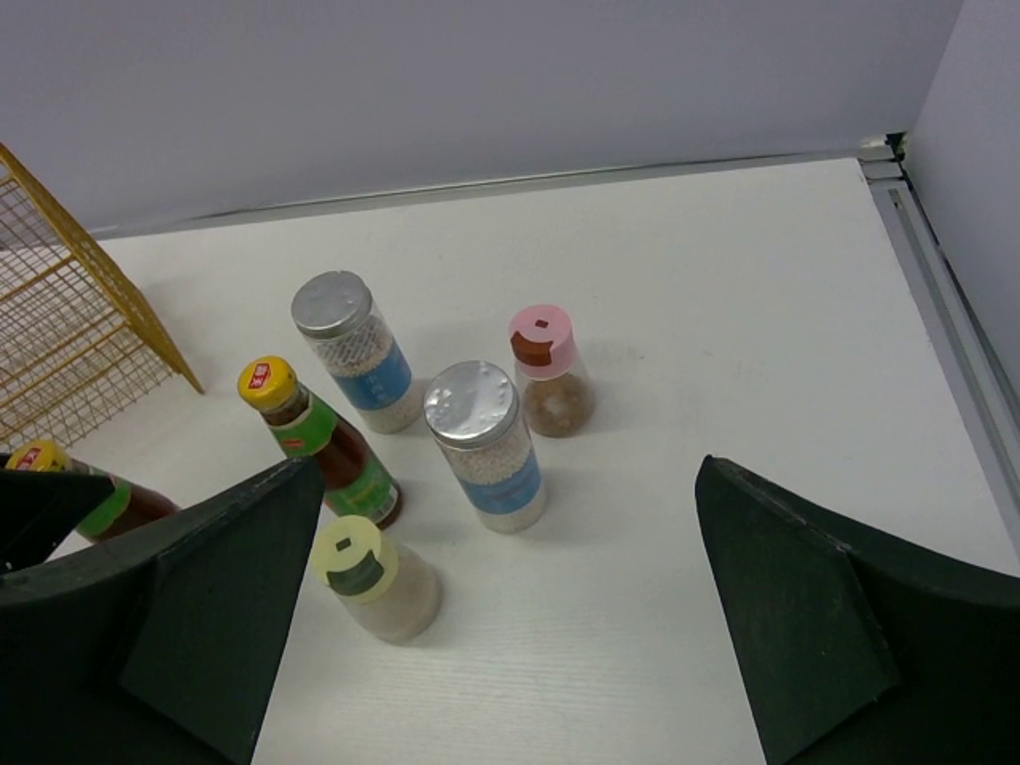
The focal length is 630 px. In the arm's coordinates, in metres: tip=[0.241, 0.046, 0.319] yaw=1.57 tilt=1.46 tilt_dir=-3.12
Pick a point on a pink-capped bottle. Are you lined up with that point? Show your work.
Pink-capped bottle: at (553, 383)
Where the gripper would land if lowered vertically: (599, 685)
Offset right in the picture ≈ -0.014 m
Offset up in the picture ≈ 0.198 m
Picture right, in the arm's axes = (cos(yaw), sin(yaw)) = (cos(1.57), sin(1.57)) = (0.001, 1.000)
Picture up, in the arm's axes = (-sin(yaw), cos(yaw)) = (-1.000, 0.001)
Move = offset right · picture right + offset up · picture up = -0.014 · (0.001, 1.000) + 0.198 · (-1.000, 0.001) = (-0.198, -0.014) m
New position = tip + move = (0.241, 0.046) + (-0.198, -0.014) = (0.043, 0.032) m
Length of the move = √((-0.198)² + (-0.014)²) = 0.198 m
Lined up (within 0.02 m)? 0.198 ≥ 0.02, so no
